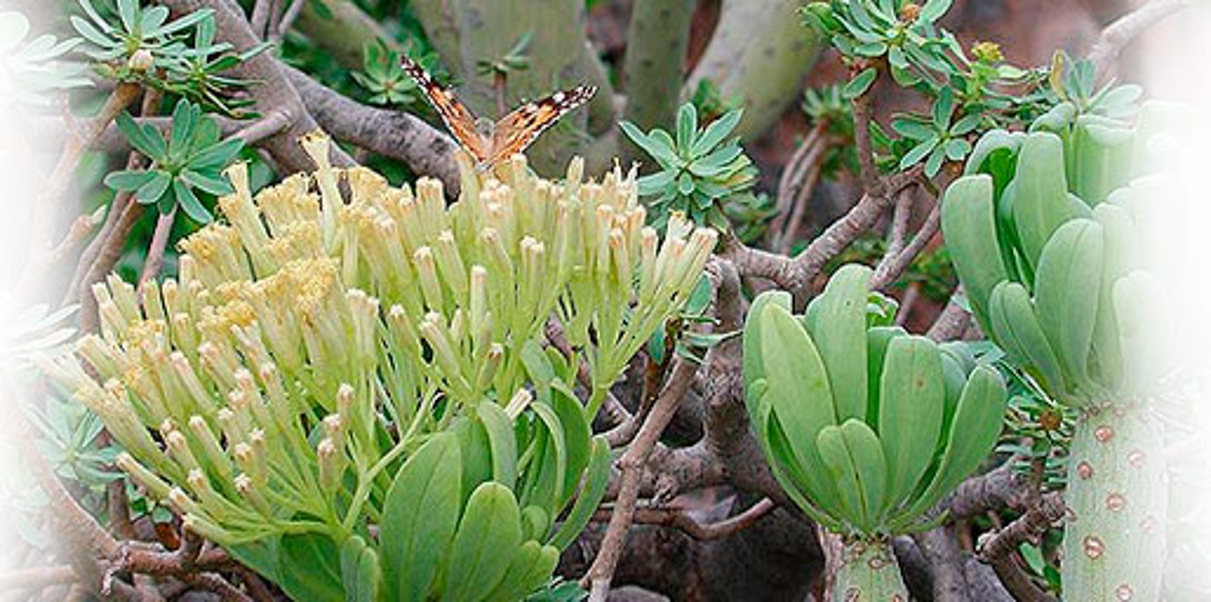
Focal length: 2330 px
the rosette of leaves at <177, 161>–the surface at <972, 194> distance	24cm
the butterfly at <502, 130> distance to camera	60cm
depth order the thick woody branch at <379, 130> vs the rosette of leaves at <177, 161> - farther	the thick woody branch
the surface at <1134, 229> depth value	53cm
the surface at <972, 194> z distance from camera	54cm
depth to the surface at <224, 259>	55cm
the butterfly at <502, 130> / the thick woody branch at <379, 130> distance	20cm
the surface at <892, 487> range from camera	54cm
